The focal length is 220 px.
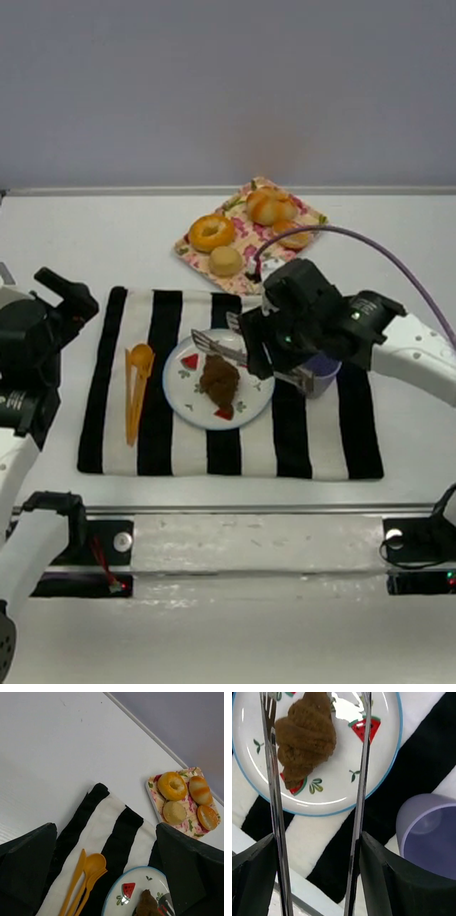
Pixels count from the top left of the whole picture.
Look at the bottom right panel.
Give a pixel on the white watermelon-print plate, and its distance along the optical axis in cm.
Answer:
(381,756), 26.0 cm

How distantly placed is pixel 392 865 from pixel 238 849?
306mm

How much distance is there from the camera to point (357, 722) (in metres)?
0.258

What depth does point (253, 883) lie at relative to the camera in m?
0.092

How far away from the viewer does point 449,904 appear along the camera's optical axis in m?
0.047

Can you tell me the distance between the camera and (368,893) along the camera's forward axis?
115 millimetres

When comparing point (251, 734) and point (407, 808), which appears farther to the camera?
point (251, 734)

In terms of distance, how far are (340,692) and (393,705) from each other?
6.2cm

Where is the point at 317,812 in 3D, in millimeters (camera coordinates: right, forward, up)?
(-35, 286, -12)

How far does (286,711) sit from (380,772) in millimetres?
134

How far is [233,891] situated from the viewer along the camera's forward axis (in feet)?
0.238

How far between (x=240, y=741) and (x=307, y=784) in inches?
3.95

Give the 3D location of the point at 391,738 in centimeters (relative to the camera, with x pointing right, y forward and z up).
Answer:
(5.2, 25.4, 7.3)

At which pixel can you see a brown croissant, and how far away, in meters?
(305, 734), 0.224 meters

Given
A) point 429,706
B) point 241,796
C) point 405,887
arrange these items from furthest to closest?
point 241,796 → point 429,706 → point 405,887

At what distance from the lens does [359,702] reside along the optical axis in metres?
0.253

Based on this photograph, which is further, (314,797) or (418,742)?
(314,797)

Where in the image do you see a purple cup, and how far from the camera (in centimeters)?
(454, 840), 23.3 centimeters

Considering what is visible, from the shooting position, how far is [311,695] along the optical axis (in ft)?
0.755

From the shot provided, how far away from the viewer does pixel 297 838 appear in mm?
306
